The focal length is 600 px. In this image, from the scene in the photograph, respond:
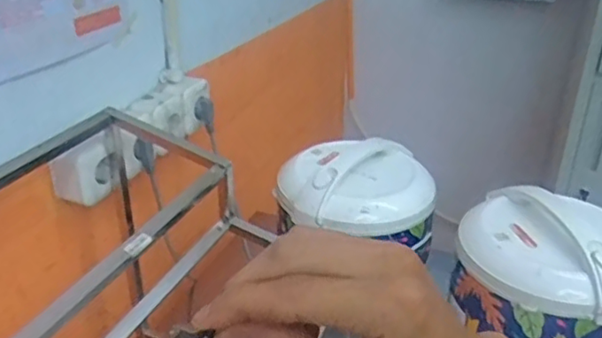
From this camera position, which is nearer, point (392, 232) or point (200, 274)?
point (392, 232)

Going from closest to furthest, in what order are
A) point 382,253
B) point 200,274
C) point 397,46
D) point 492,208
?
point 382,253 < point 492,208 < point 200,274 < point 397,46

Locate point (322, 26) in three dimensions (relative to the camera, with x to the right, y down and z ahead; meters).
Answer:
(0.064, -0.418, 1.774)

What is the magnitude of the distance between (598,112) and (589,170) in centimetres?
17.5

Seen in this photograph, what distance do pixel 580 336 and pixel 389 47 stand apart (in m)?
1.298

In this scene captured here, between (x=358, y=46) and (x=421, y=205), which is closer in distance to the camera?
(x=421, y=205)

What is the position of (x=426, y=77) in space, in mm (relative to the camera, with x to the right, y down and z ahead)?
(400, -292, 1923)

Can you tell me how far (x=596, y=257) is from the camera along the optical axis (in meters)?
0.744

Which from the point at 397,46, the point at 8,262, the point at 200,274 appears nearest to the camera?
the point at 8,262

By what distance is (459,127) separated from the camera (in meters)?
2.020

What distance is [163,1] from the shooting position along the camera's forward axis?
3.129 feet

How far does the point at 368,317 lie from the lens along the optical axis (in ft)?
0.800

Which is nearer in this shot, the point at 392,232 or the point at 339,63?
the point at 392,232

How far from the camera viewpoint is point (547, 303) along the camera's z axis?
2.419 ft

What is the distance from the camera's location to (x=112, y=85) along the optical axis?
878mm

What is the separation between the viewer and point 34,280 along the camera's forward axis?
79.6cm

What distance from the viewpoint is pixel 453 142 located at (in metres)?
2.060

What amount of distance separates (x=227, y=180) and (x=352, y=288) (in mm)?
522

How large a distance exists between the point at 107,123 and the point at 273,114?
779 mm

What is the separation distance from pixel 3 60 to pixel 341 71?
51.34 inches

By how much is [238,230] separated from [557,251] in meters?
0.405

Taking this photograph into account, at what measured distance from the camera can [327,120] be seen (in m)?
1.816

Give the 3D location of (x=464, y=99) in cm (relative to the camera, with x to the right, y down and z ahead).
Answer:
(52.4, -22.3, 193.5)
